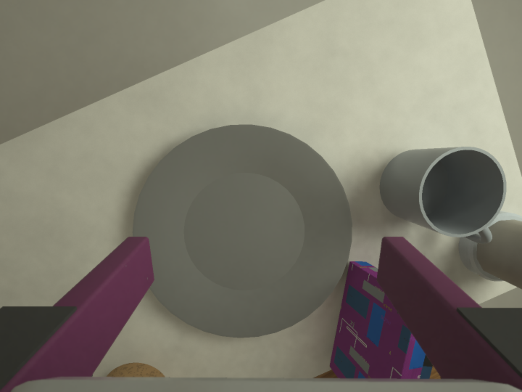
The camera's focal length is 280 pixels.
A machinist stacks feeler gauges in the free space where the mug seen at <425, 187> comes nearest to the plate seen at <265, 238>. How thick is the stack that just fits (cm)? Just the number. 4.8
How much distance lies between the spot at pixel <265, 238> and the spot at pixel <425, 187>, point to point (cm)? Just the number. 21.1
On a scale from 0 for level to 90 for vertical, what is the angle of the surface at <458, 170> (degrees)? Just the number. 90
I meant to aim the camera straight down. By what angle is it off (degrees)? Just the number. 8
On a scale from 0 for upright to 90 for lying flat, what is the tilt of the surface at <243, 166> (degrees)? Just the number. 73
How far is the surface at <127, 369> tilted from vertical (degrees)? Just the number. 1
